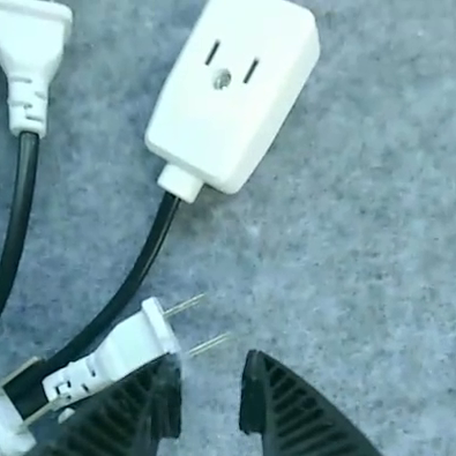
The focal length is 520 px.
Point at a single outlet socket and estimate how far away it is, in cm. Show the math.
Position in the image: (233, 92)
Opposite edges: (177, 59), (285, 116)
Size in pixels = √((285 - 177)² + (116 - 59)²) = 122 px
Actual size ≈ 3.2 cm
Depth = focal length × actual size / size in pixels = 520 × 3.2 / 122 = 13.6 cm
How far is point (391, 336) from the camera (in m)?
0.147
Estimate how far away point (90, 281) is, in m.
0.148
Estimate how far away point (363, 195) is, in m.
0.151
